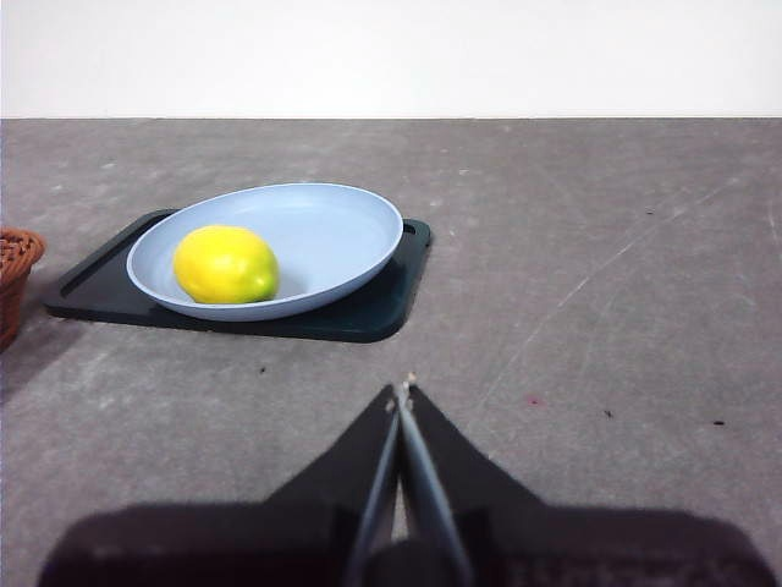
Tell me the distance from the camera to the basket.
Approximately 35.4cm.
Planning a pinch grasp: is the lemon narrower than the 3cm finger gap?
No
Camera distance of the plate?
The camera is 45.3cm from the plate.
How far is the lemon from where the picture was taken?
Its depth is about 33.7cm.
